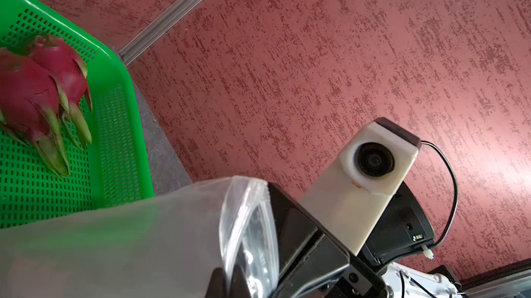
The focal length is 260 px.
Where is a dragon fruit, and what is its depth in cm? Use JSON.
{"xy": [14, 85], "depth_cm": 33.4}
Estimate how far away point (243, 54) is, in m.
0.730
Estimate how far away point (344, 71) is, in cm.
67.1
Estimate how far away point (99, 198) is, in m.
0.455
